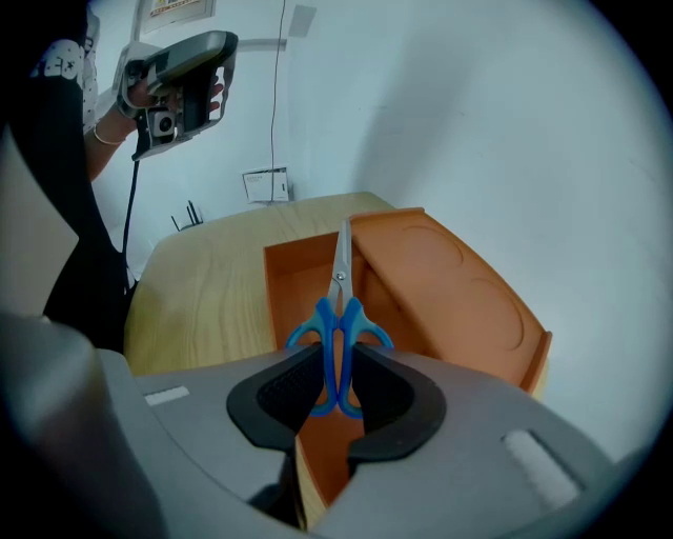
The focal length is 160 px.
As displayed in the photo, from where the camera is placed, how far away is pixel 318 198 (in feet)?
1.35

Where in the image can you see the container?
[279, 284]

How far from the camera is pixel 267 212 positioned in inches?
13.84

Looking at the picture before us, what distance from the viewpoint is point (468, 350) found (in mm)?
102

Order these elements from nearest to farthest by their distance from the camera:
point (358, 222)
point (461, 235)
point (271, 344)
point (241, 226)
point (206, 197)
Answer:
point (271, 344), point (358, 222), point (461, 235), point (241, 226), point (206, 197)

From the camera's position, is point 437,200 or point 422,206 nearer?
point 437,200

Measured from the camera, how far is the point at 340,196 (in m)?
0.43

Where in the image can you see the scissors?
(339,316)

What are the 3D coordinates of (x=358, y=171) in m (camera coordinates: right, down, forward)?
(0.067, -0.320, 0.481)

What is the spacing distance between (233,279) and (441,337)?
26.1cm

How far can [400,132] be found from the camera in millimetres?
293

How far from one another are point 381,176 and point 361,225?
30.3 centimetres

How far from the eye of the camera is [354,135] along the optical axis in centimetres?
42.7

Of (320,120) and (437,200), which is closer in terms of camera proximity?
(437,200)

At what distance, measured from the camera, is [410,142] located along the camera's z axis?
28.4 centimetres

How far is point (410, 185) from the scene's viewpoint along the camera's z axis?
1.087 ft

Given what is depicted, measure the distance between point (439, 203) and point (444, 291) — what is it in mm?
236

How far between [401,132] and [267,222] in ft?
1.22

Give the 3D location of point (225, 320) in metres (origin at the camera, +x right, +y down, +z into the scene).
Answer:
(-0.137, 0.065, 0.166)
